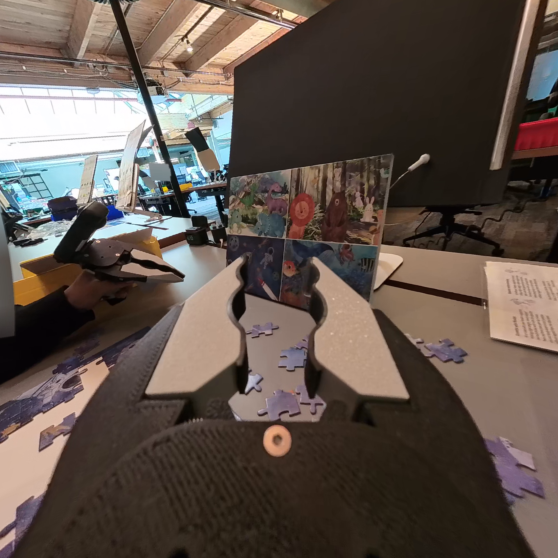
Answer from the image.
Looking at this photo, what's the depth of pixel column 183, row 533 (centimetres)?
Somewhere near 3.8 cm.
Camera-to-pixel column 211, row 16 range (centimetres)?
Roughly 393.5 cm.
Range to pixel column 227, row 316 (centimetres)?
Approximately 8.7 cm.
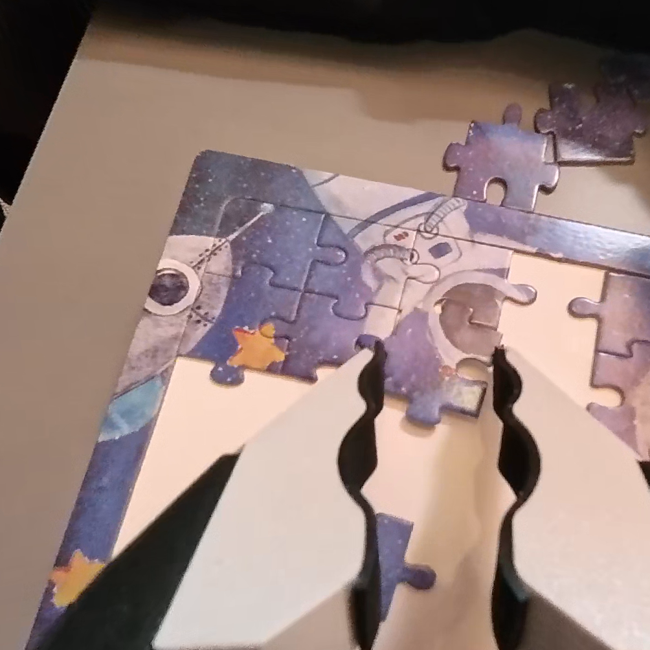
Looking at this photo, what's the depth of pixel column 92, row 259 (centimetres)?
Somewhere near 19.0 cm.
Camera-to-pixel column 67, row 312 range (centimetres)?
Roughly 18.5 cm.
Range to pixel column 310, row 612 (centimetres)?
Approximately 6.4 cm.
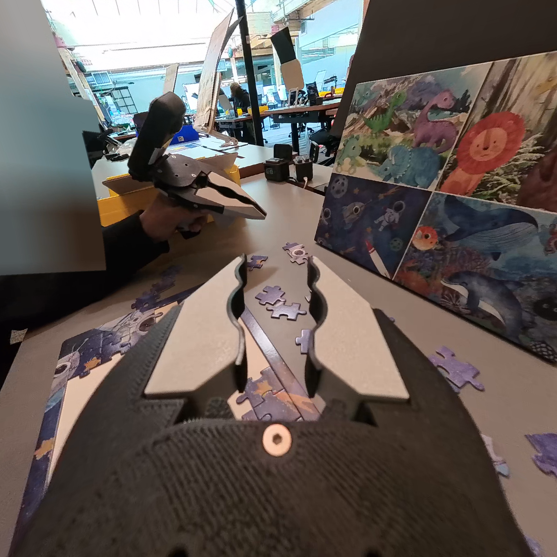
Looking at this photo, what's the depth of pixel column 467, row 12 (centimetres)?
Somewhere near 23.8 cm.
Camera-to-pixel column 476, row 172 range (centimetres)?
Roughly 22.3 cm.
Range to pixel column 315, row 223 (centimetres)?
Approximately 45.9 cm.
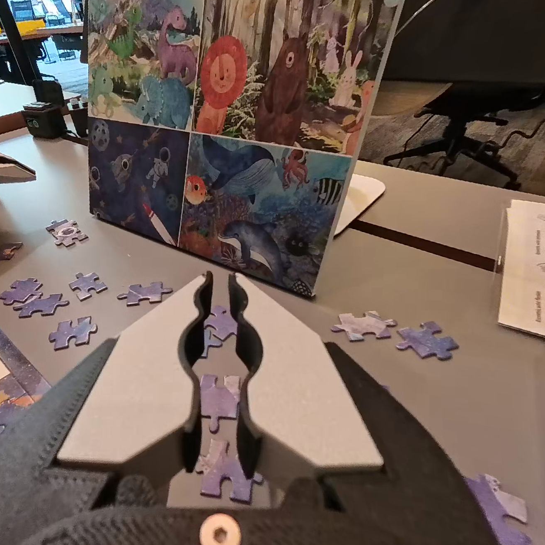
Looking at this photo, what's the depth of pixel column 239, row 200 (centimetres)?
Somewhere near 30.4 cm.
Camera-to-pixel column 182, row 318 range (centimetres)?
Roughly 9.9 cm.
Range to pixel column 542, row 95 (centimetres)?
Approximately 180.1 cm.
